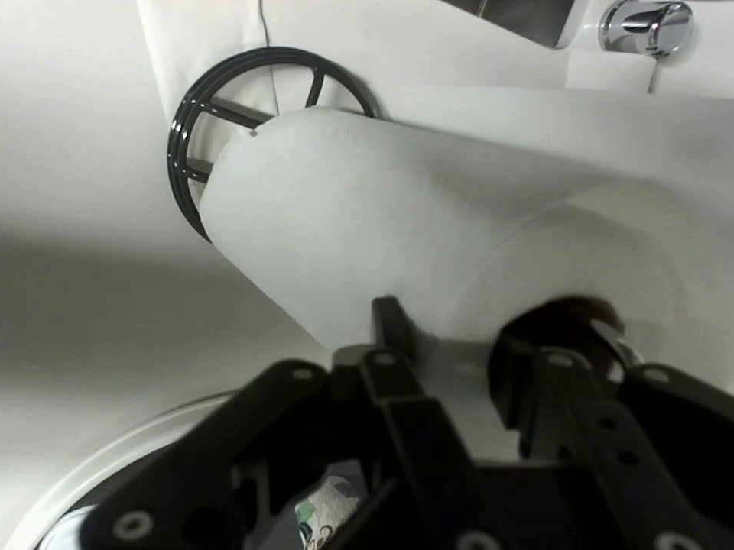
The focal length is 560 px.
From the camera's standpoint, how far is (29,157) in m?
0.369

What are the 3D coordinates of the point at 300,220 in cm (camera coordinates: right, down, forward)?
(-2.8, -2.3, 23.3)

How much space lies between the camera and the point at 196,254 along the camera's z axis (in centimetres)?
44.1

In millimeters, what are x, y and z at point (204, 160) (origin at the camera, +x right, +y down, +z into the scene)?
(-120, -84, 408)

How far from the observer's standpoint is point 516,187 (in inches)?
6.67

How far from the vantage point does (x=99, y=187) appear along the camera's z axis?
394mm

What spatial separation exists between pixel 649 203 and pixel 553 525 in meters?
0.113

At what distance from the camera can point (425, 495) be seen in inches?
3.07

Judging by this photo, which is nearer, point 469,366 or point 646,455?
point 646,455

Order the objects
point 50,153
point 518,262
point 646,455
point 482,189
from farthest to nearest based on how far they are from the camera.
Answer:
point 50,153, point 482,189, point 518,262, point 646,455

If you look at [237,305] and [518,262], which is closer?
[518,262]

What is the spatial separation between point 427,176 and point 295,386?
105 mm

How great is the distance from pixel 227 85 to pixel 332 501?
37.8cm

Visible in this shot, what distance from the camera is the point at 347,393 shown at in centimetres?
12.2

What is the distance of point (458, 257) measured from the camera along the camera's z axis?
15.5 centimetres

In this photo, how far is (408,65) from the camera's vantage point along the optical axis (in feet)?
1.483

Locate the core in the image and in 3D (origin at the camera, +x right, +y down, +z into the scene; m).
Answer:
(588, 309), at (0.064, 0.010, 0.166)

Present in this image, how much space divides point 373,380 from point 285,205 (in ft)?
0.480
